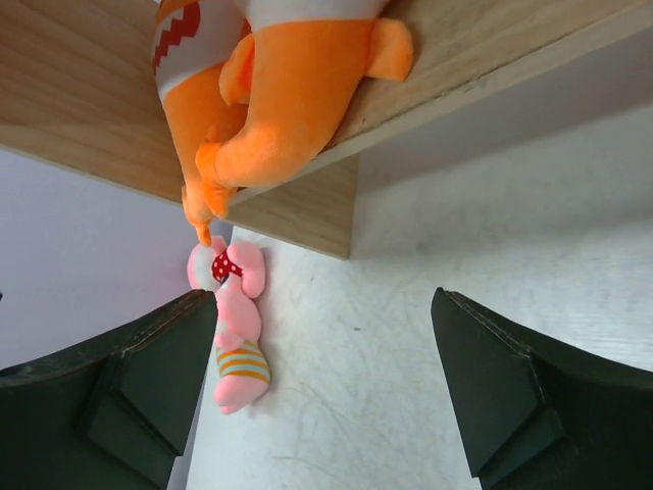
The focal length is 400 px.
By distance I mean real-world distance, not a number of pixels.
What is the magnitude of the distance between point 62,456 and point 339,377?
1.493ft

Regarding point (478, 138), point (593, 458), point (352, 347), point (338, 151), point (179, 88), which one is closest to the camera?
point (593, 458)

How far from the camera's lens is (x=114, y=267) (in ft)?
2.310

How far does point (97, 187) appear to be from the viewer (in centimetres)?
70.2

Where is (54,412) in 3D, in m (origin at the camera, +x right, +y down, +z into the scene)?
(-0.043, 0.027, 0.063)

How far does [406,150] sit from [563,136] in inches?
7.42

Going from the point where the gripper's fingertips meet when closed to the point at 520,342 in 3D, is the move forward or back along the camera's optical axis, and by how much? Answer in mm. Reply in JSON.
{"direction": "back", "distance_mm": 57}

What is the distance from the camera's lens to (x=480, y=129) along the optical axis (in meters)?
0.433

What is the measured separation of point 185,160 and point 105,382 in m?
0.271

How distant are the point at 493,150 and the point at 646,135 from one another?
0.422 feet

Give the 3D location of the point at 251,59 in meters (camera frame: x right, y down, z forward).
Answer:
(-0.045, -0.114, 0.248)

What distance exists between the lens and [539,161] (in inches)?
14.67

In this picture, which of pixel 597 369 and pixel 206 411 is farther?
pixel 206 411

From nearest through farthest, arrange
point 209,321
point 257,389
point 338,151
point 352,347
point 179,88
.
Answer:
point 209,321, point 338,151, point 179,88, point 352,347, point 257,389

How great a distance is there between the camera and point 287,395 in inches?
22.22

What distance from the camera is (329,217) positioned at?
527 millimetres

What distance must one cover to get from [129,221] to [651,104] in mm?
746

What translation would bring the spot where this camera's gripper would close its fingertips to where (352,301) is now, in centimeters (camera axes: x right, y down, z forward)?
(3.9, 5.5, 36.6)

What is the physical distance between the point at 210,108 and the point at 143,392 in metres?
0.262

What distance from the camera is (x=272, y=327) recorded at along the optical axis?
0.636m

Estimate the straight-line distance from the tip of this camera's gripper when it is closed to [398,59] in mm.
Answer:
144

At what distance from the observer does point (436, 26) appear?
21.1 centimetres

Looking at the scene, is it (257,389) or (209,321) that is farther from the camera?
(257,389)

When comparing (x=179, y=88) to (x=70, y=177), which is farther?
(x=70, y=177)

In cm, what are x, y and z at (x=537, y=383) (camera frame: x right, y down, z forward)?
(4.2, 2.7, 7.8)

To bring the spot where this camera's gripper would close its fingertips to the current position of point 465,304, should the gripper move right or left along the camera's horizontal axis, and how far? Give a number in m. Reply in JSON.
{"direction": "right", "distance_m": 0.047}

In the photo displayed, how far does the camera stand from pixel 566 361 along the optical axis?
0.080 meters
